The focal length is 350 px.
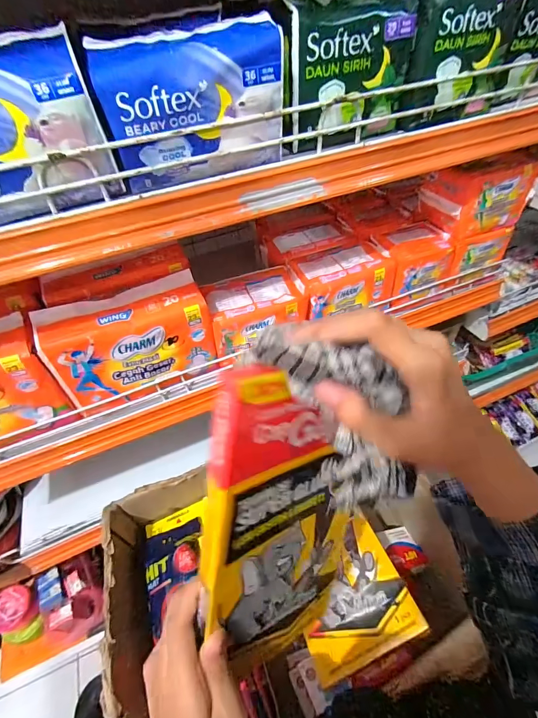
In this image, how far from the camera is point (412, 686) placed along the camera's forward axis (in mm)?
357

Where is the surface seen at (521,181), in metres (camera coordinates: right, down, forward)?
(0.333, -0.235, 0.461)

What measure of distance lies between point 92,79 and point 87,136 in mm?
36

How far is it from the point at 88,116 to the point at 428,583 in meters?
0.672

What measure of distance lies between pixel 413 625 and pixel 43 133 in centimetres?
59.6

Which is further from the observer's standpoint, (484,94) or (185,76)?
(484,94)

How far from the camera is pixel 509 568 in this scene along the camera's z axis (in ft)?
0.808

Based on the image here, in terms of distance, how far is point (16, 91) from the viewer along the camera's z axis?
0.734 ft

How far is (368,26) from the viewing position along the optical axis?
28.2 cm

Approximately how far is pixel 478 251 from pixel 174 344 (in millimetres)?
462

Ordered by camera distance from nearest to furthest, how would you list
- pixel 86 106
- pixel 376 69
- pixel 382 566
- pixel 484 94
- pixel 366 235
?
1. pixel 86 106
2. pixel 376 69
3. pixel 484 94
4. pixel 382 566
5. pixel 366 235

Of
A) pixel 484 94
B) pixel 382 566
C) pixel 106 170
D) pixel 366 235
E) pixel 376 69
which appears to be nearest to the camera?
pixel 106 170

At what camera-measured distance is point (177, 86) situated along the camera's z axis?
9.70 inches

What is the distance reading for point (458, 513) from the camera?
26.7 centimetres

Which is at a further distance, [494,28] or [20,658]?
[20,658]

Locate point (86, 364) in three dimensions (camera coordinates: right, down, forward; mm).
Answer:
(-201, 6, 384)

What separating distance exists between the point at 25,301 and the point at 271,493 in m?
0.380

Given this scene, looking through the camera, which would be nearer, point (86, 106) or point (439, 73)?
point (86, 106)

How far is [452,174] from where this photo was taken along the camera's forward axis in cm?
48.7

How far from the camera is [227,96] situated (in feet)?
0.864

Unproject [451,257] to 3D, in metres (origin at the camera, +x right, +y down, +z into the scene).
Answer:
(0.266, -0.149, 0.510)

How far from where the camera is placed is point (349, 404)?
0.181 m

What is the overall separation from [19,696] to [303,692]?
0.846m
